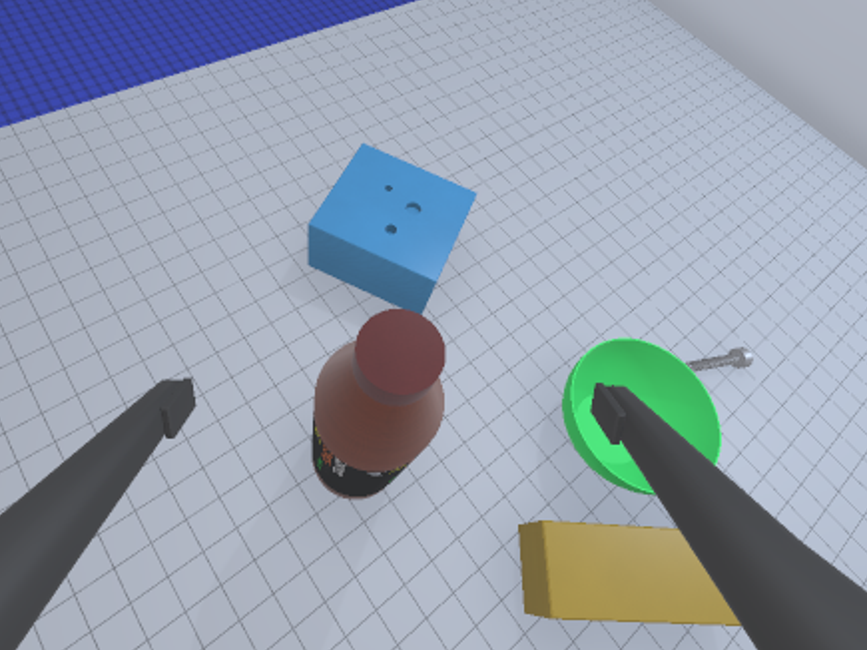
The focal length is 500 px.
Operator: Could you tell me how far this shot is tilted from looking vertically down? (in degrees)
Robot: about 28°
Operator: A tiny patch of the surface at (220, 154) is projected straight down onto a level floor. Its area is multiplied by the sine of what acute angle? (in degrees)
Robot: about 90°
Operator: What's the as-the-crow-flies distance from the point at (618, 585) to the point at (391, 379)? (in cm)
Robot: about 20 cm
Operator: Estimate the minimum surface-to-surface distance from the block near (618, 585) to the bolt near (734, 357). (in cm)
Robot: about 11 cm
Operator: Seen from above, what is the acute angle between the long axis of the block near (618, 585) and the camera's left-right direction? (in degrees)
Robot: about 0°
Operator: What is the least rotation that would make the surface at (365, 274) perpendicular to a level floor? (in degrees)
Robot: about 0°
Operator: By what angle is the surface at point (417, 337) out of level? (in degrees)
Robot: about 0°
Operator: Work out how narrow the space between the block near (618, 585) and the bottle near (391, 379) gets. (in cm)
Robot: about 8 cm
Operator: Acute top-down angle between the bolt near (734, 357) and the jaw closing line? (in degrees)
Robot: about 13°
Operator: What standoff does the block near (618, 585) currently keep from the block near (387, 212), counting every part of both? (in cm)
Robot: about 15 cm
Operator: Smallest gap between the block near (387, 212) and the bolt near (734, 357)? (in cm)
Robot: about 19 cm
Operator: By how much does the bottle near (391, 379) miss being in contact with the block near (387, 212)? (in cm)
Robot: about 8 cm
